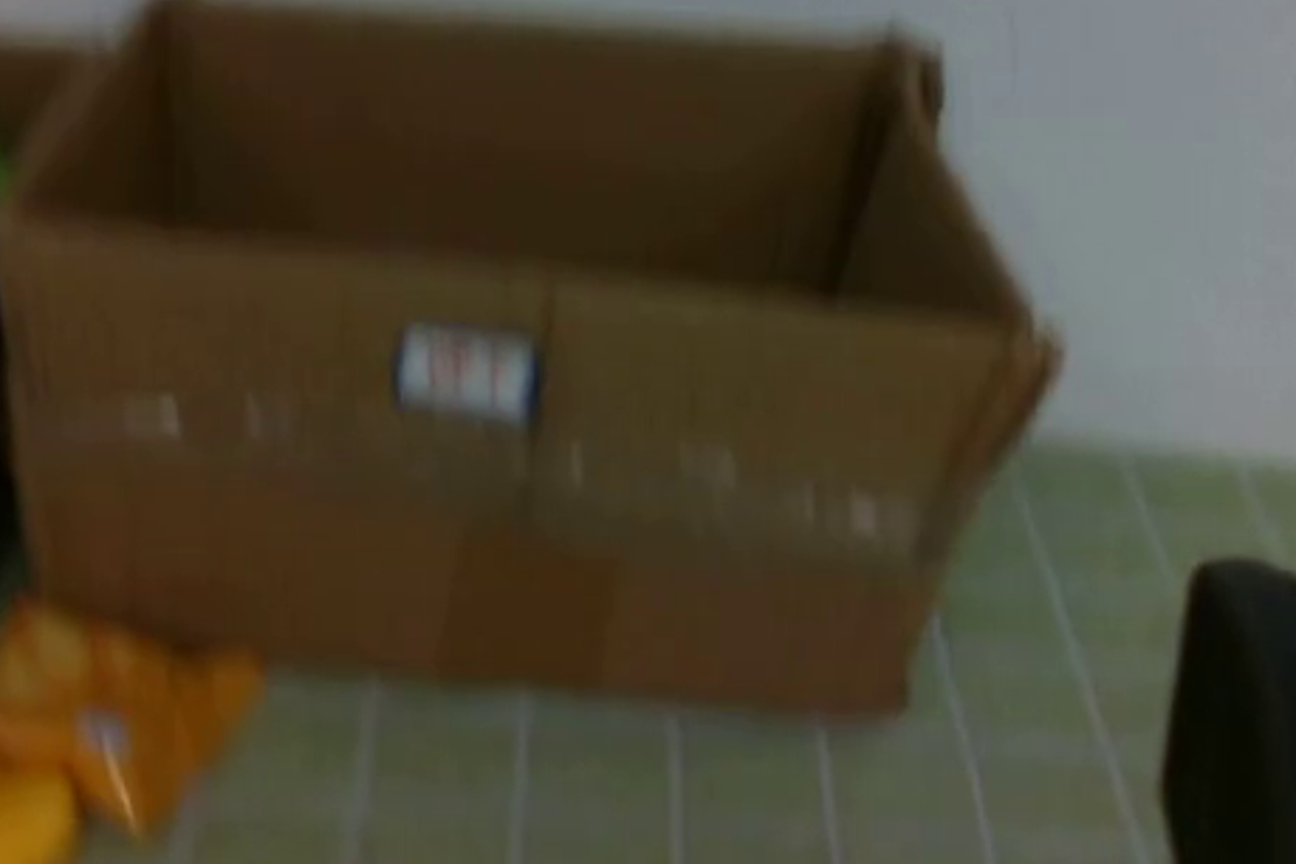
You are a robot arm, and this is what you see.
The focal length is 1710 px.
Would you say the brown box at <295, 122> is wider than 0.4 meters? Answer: no
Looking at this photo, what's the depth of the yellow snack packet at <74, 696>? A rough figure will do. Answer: 0.52 meters
